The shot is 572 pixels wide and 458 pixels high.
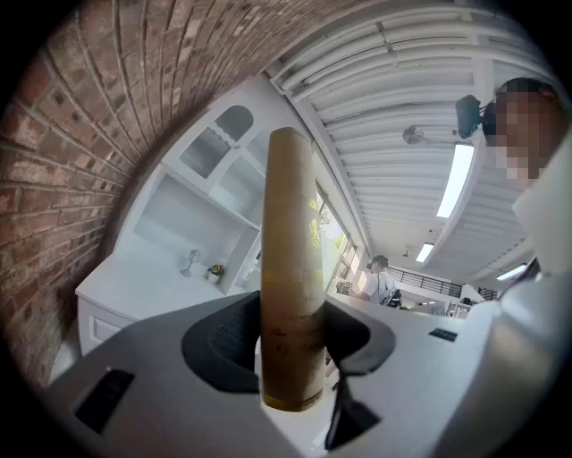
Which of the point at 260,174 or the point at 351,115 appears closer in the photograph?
the point at 260,174

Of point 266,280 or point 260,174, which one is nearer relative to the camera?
point 266,280

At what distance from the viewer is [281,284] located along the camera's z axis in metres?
0.077

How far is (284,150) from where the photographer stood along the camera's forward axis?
97mm

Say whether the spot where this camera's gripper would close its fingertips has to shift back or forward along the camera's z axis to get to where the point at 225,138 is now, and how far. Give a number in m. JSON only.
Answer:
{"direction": "forward", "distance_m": 0.523}

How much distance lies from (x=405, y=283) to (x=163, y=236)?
6.516 m

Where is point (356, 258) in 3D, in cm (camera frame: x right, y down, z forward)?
(225.6, 100.3, 407.6)

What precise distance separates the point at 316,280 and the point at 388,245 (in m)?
4.842

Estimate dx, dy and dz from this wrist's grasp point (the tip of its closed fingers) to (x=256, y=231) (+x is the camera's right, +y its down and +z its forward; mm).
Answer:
(-227, -33, 824)

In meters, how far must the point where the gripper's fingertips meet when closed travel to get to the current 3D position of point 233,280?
0.844

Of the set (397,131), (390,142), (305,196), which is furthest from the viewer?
(390,142)

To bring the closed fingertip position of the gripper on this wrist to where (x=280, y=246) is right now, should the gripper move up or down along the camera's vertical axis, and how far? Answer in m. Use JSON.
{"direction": "up", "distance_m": 0.042}

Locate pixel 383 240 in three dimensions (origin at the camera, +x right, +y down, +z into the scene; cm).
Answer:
(291.5, 35.7, 355.6)

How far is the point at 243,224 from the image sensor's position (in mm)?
1019

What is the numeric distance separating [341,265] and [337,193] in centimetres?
234.1

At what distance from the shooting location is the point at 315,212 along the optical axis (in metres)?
0.095

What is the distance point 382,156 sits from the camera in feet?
4.906

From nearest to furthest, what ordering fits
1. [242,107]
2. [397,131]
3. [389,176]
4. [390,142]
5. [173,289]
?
1. [173,289]
2. [242,107]
3. [397,131]
4. [390,142]
5. [389,176]

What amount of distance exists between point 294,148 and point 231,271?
95.6 cm

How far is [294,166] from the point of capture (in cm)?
9.4

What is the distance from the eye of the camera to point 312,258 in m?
0.083

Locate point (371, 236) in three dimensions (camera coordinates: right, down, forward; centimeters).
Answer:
(259.6, 25.5, 376.6)

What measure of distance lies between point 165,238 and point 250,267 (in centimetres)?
70.5

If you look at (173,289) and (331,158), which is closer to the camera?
(173,289)

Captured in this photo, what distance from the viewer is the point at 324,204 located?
2.564 m

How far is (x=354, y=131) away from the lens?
1.397 m

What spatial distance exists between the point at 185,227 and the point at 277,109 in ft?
4.776
